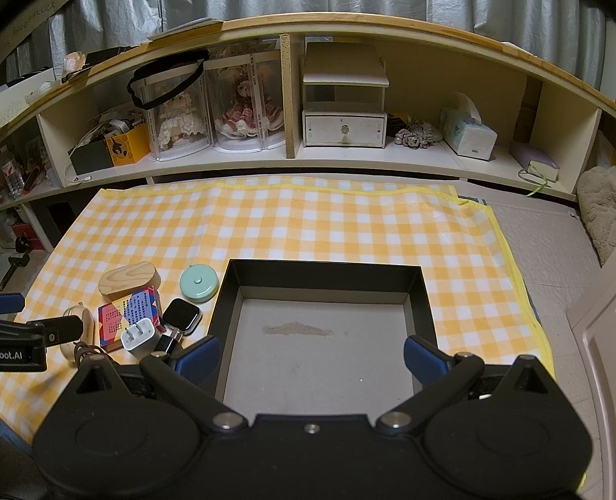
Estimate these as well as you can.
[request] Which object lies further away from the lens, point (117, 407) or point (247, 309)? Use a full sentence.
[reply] Depth comparison of point (117, 407) and point (247, 309): the farther is point (247, 309).
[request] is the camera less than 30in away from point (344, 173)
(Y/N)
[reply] Y.
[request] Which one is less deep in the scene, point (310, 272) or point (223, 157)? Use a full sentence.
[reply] Of point (310, 272) and point (223, 157), the one in front from the camera's view is point (310, 272).
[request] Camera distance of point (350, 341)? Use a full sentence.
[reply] From the viewpoint of this photo, point (350, 341) is 11.7in away.
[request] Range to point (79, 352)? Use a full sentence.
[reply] The distance between the camera and point (79, 352) comes out to 8.5in.
